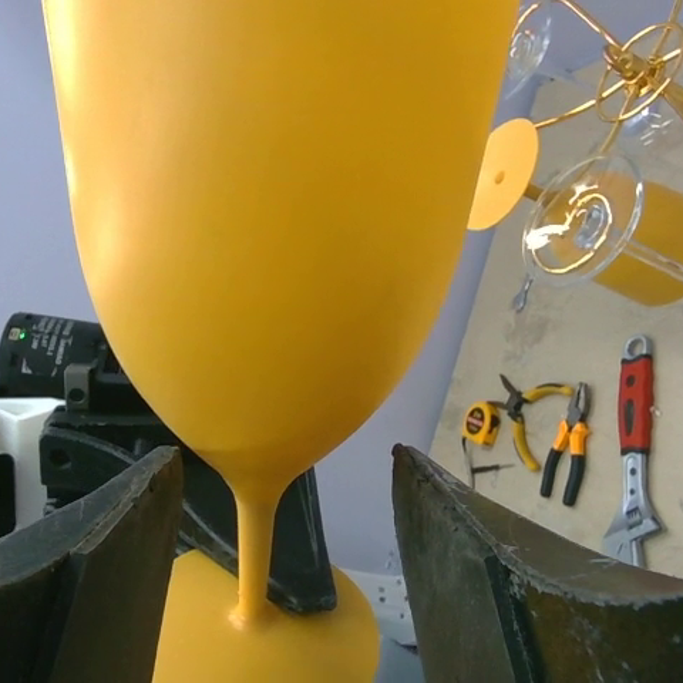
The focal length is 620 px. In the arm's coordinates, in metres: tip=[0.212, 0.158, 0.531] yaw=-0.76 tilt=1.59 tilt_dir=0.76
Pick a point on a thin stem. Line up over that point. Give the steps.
Thin stem: at (253, 547)
Going straight down, the gripper lands: right of the picture
Offset right in the picture: about -0.025 m
Offset up in the picture: about -0.010 m
Picture right, in the arm's axes = (cos(yaw), sin(yaw)) = (cos(-0.76), sin(-0.76)) = (0.725, -0.689)
Picture up, in the arm's axes = (-sin(yaw), cos(yaw)) = (0.689, 0.725)
Move = offset right * picture right + offset up * picture up = -0.025 * (0.725, -0.689) + (-0.010) * (0.689, 0.725) = (-0.025, 0.010) m
New position = tip + move = (0.212, 0.158) + (-0.025, 0.010) = (0.187, 0.168) m
Distance to move = sqrt((-0.025)^2 + 0.010^2) = 0.027 m
Lined up already (within 0.02 m)? 0.027 >= 0.02, so no
